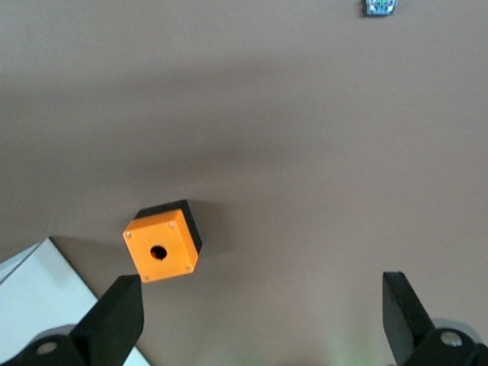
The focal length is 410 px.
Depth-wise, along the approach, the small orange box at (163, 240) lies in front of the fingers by 34 cm.
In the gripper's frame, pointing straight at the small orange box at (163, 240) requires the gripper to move down.
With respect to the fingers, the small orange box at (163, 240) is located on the left.
